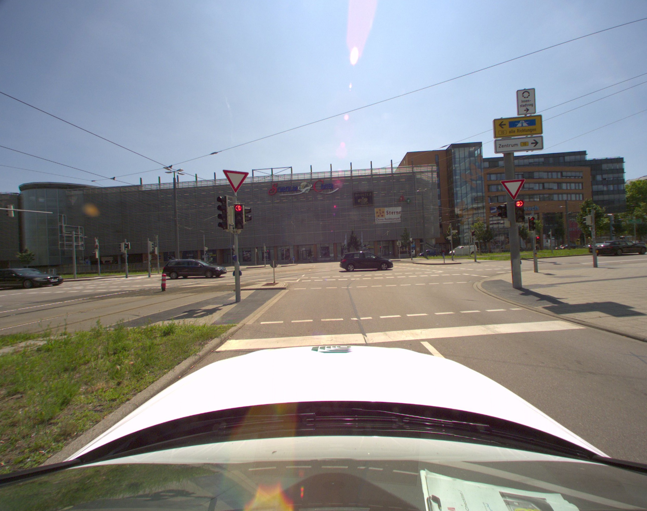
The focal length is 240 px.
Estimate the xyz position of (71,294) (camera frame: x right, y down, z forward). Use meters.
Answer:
(-13.32, 2.04, 12.55)

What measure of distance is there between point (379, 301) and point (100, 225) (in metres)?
90.5

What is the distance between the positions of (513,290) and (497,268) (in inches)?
414

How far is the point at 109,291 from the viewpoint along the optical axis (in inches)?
520

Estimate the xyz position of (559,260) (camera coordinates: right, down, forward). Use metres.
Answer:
(20.30, 0.54, 21.28)

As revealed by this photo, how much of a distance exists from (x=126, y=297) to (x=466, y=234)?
7096 centimetres

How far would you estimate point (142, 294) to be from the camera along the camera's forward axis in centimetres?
1114

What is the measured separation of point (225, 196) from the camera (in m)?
7.83

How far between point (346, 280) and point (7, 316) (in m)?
12.5

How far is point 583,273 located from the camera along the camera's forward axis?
1141 cm

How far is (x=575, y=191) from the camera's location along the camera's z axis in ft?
228

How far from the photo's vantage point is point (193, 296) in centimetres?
944

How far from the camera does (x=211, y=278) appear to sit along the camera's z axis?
1884 centimetres

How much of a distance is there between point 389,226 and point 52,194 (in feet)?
307

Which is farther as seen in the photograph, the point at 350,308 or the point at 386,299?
the point at 386,299

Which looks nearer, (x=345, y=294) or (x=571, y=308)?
(x=571, y=308)

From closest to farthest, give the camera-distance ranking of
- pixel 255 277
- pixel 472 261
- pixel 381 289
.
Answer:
pixel 381 289 → pixel 255 277 → pixel 472 261

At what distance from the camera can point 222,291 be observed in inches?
424

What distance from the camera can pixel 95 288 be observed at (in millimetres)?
14974

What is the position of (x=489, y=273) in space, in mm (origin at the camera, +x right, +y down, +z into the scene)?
(9790, 1143, 14678)

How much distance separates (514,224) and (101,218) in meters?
94.6

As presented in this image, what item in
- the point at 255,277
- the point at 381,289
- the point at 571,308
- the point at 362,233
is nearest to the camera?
the point at 571,308

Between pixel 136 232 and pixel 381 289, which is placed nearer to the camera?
pixel 381 289
